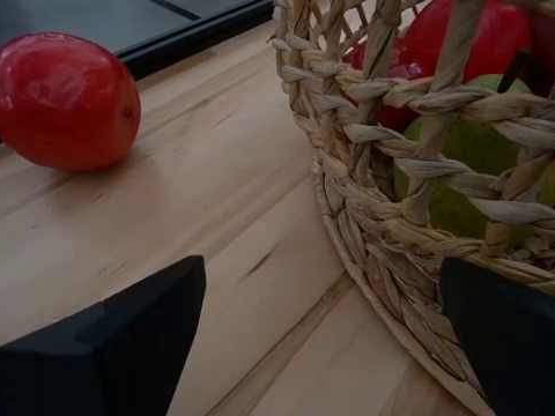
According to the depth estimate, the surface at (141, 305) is 2.9 in from the camera.
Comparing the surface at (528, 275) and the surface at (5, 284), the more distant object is the surface at (5, 284).
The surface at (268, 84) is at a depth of 13.6 in.
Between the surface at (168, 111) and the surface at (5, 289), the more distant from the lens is the surface at (168, 111).
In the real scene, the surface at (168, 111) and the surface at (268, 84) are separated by 3.7 in, point to point.
